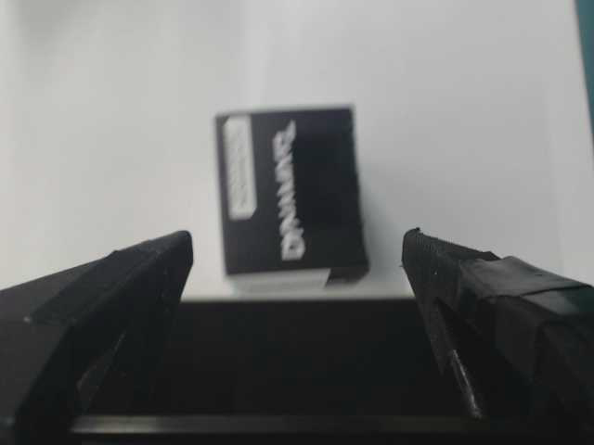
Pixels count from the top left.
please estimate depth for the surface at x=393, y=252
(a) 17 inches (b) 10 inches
(b) 10 inches
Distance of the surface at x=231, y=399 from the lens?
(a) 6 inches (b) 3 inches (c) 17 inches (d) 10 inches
(d) 10 inches
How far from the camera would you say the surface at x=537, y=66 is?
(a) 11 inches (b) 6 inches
(a) 11 inches
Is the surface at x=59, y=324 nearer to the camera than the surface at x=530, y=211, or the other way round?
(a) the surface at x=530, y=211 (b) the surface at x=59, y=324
(b) the surface at x=59, y=324
